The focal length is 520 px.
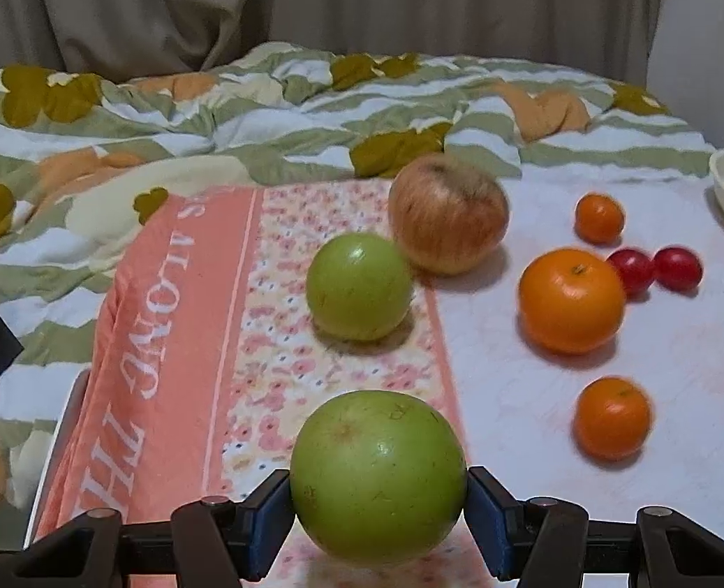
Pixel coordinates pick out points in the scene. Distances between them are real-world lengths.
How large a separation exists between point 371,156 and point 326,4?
0.776m

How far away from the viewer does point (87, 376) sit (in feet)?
0.718

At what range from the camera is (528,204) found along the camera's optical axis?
374 mm

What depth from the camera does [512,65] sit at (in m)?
1.255

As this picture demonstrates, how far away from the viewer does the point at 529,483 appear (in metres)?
0.206

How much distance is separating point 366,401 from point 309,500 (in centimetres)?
3.0

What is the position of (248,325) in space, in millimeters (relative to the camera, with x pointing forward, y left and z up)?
(286, 63, -17)

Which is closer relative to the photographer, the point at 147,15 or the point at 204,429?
the point at 204,429

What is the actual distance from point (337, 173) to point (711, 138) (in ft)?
3.258

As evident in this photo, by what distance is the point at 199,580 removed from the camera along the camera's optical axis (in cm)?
7.0

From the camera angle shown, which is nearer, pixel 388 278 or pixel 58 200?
pixel 388 278

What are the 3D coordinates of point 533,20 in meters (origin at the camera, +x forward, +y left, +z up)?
(1.349, -0.495, 0.833)

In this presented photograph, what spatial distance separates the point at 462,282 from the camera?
0.307m

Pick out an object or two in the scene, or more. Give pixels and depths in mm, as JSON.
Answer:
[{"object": "green apple", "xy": [378, 475], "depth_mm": 119}, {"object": "rumpled green-and-orange quilt", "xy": [215, 112], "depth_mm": 929}, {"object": "red-yellow apple", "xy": [448, 214], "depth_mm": 272}]

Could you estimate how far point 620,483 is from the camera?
201 millimetres

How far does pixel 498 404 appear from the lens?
0.782ft

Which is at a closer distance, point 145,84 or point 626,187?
point 626,187

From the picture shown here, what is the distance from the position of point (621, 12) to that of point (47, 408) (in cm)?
167.1
